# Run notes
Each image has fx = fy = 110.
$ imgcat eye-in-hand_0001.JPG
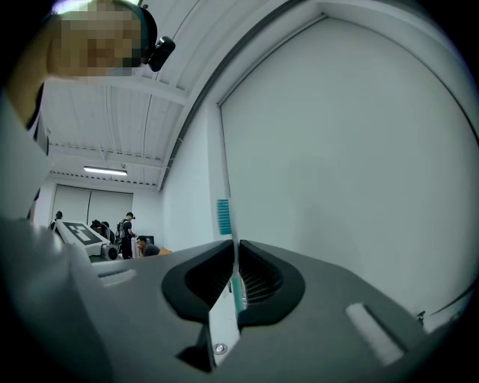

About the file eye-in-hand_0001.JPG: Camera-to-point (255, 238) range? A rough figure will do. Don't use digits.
sixty-four centimetres
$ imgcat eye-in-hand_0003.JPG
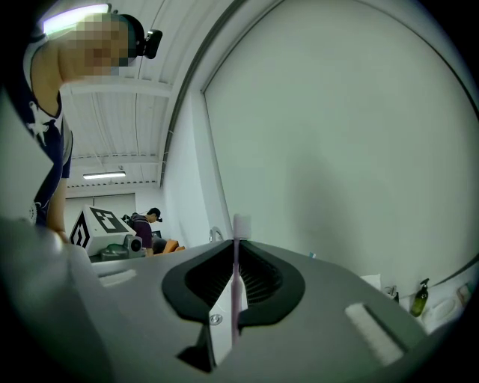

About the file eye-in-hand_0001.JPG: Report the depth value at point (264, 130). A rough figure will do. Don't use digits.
sixty-seven centimetres
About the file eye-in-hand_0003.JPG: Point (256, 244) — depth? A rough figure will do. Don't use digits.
ten centimetres
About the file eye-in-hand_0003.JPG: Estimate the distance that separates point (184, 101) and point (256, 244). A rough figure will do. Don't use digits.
one hundred eighty-five centimetres
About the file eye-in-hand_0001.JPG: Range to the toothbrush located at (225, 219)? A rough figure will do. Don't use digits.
ten centimetres
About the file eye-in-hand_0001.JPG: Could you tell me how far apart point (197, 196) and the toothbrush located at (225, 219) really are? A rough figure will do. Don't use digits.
eighty-eight centimetres
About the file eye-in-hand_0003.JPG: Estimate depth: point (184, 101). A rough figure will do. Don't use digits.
one hundred twenty-three centimetres
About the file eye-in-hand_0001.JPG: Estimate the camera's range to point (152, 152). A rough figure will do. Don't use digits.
two hundred twenty-one centimetres
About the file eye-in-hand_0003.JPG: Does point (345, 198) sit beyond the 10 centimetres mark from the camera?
yes
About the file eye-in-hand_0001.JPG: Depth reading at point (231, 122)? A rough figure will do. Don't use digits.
ninety-seven centimetres
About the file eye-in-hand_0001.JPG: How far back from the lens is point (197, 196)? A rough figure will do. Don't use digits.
ninety-two centimetres
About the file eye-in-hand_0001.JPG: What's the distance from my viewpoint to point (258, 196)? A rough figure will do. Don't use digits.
sixty-six centimetres
